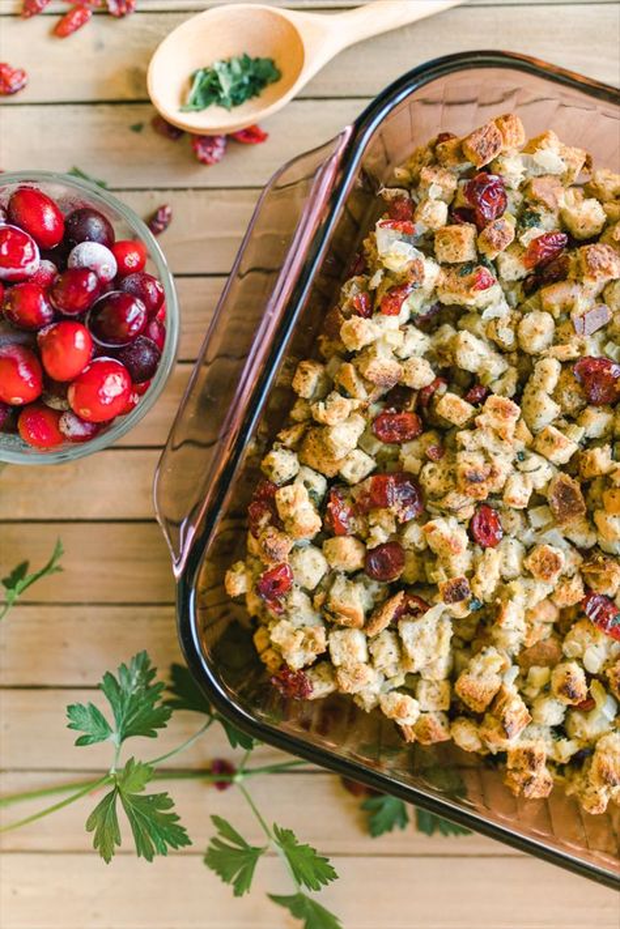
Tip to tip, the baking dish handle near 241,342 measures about 0.169 m.
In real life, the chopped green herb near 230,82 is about 0.039 m long.
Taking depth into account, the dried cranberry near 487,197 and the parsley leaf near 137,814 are 0.243 m apart.
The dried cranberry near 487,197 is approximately 0.013 m in width.
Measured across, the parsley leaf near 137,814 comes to 0.035 m.
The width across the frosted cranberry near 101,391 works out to 0.018 m.
